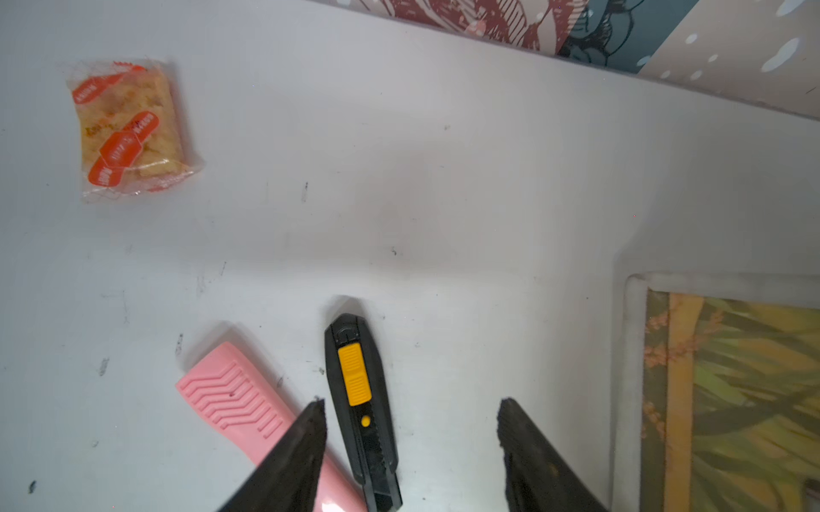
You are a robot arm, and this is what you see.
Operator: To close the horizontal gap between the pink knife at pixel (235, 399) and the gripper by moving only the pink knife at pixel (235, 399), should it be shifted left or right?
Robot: right
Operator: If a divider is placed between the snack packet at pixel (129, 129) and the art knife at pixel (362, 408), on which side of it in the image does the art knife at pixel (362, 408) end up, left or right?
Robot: right
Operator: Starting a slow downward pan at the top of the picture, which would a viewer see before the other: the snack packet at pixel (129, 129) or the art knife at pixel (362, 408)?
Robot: the snack packet
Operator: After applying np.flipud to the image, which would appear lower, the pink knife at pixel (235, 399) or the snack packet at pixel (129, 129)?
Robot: the snack packet
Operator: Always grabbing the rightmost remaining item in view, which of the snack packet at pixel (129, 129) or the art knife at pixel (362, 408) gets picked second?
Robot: the snack packet
